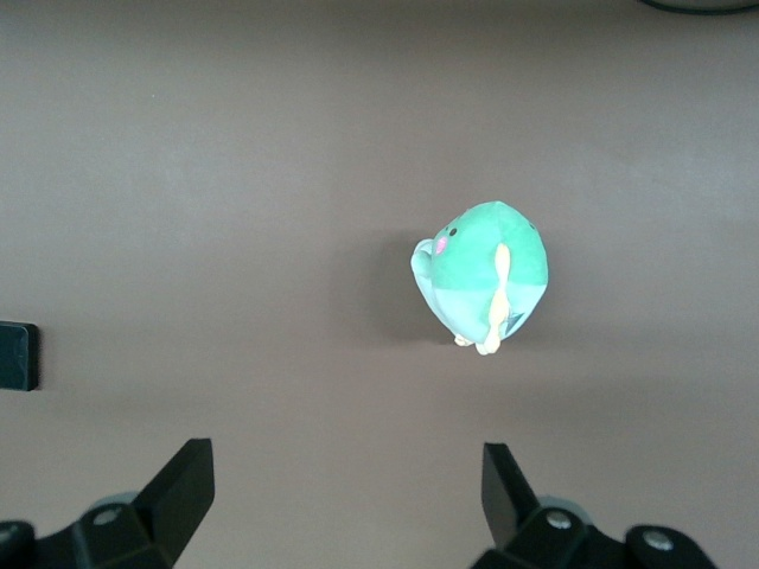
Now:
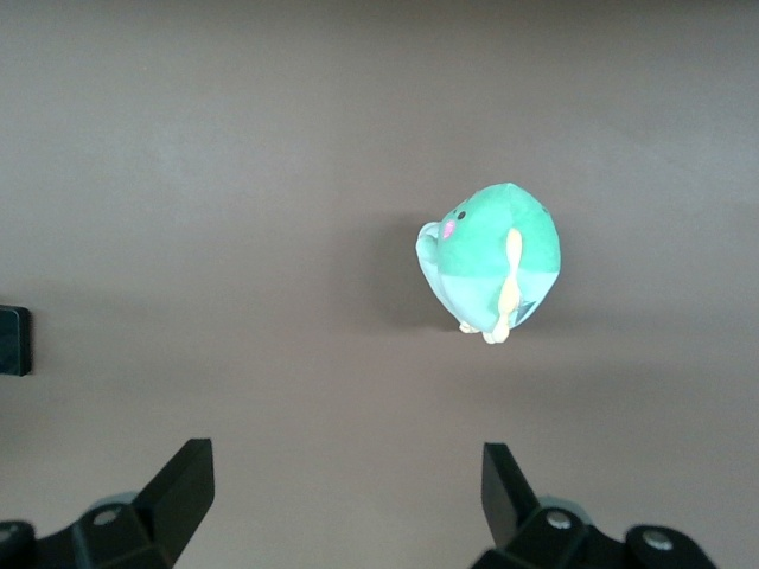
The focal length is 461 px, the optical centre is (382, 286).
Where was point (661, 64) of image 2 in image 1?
[642, 88]
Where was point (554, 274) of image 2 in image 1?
[542, 287]
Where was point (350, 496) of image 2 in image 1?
[349, 508]
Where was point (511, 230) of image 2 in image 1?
[500, 245]
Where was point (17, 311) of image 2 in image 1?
[26, 327]
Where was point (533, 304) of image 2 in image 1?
[521, 315]
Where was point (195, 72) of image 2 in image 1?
[200, 99]
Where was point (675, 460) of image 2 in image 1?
[669, 470]
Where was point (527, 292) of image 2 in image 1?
[516, 304]
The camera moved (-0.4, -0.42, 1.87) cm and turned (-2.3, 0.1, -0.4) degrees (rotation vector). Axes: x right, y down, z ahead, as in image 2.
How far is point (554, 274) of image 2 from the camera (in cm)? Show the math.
Match in image 1: (542, 287)
Lens distortion: small
Without the rotation = (542, 287) rotated by (2.3, -0.1, 0.4) degrees = (541, 270)
Disparity in x = 541 - 554 = -13 px
Pixels from centre = 541 - 382 = 159 px
Depth = (focal length · move right - pixels from centre · move ahead) / disparity = (461 · (-0.4) - 159 · 1.87) / (-13) = (-184.4 - 297.33) / (-13) = -481.73 / (-13) = 37.1 cm
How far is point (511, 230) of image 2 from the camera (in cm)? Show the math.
Match in image 1: (500, 245)
Lens distortion: small
Without the rotation = (500, 245) rotated by (2.3, -0.1, 0.4) degrees = (500, 227)
Disparity in x = 500 - 511 = -11 px
Pixels from centre = 500 - 382 = 118 px
Depth = (focal length · move right - pixels from centre · move ahead) / disparity = (461 · (-0.4) - 118 · 1.87) / (-11) = (-184.4 - 220.66) / (-11) = -405.06 / (-11) = 36.8 cm
